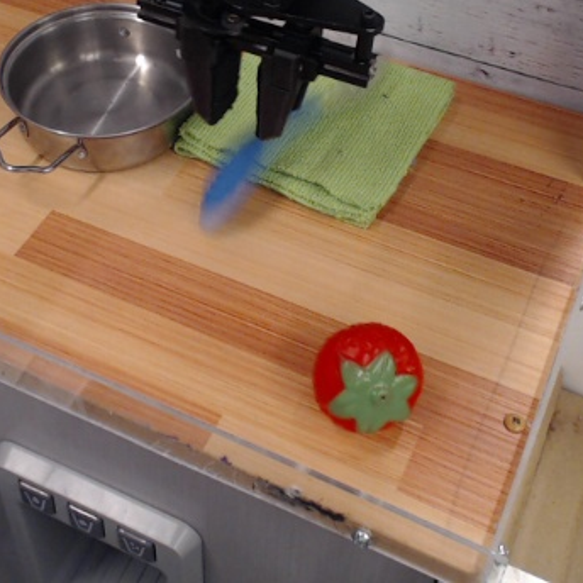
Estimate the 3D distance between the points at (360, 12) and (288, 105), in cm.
4.8
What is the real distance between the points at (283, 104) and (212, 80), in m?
0.03
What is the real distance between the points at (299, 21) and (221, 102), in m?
0.07
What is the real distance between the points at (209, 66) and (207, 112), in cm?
2.6
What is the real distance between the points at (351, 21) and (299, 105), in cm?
6.4
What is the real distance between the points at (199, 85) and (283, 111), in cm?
3.8
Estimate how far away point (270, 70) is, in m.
0.40
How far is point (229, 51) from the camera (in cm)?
42.9
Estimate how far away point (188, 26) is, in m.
0.40
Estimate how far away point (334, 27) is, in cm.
38.1
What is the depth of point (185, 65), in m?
0.42
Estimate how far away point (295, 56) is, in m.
0.39
